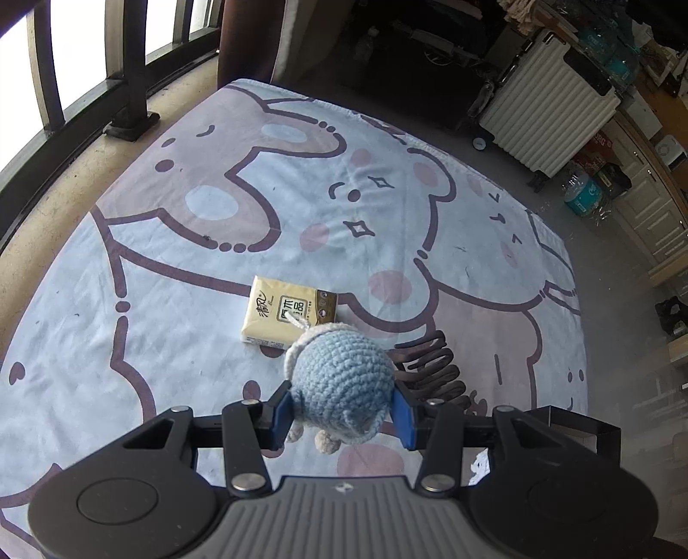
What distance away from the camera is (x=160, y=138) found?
353mm

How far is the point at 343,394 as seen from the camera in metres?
0.125

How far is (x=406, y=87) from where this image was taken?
0.792m

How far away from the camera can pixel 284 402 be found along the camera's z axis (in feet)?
0.388

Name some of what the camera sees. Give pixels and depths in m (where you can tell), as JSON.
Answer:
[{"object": "white suitcase", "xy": [546, 99], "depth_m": 0.704}, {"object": "blue crocheted ball toy", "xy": [340, 383], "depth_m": 0.126}, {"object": "yellow tissue pack", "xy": [283, 308], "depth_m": 0.259}, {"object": "window railing", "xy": [125, 86]}, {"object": "cartoon-print cloth", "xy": [172, 275], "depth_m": 0.267}]

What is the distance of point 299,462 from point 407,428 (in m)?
0.162

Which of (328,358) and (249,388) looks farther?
(249,388)

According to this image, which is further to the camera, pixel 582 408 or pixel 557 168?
pixel 557 168

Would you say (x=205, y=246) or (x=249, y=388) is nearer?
(x=249, y=388)

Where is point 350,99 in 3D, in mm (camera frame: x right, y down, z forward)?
(23, -629, 806)

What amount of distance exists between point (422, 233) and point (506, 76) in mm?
849

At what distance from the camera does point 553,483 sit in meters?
0.051

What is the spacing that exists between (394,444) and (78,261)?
0.359 m

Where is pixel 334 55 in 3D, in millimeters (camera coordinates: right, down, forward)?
(-27, -883, 848)

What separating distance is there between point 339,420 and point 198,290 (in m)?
0.203

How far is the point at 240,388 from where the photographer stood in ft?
0.808

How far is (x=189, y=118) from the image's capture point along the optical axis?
1.227 ft

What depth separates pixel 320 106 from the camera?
1.473 feet
